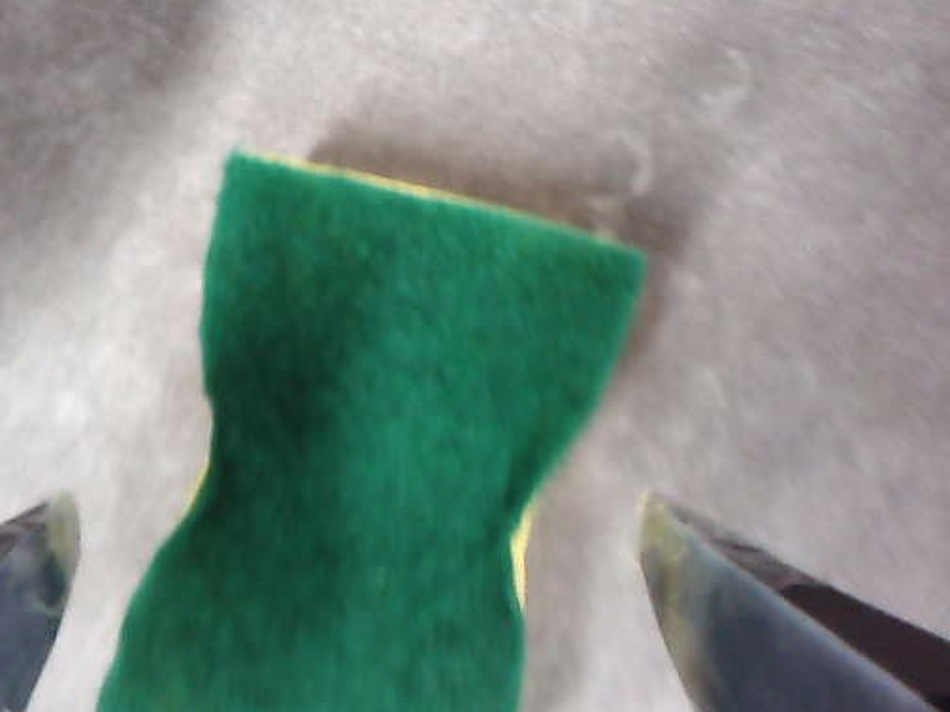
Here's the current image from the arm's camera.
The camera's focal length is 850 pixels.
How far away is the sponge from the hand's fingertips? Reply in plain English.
The Euclidean distance from the gripper fingertips to the sponge is 30 millimeters.
